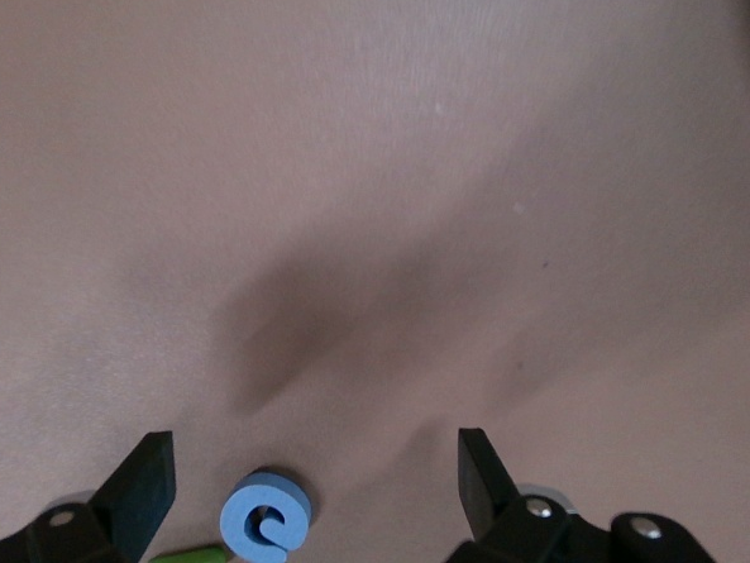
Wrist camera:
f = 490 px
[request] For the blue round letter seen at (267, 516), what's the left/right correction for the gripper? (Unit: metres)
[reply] left 0.019 metres
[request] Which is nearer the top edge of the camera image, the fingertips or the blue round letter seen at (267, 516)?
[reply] the fingertips
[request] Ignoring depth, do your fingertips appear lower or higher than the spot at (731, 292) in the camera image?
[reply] lower
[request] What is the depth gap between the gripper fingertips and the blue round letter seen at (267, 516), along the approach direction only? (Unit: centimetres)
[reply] 1.0 centimetres
